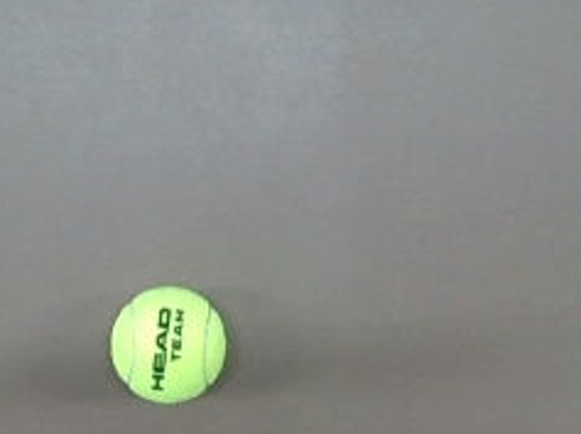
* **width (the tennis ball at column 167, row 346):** 64 mm.
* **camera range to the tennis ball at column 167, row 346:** 520 mm.
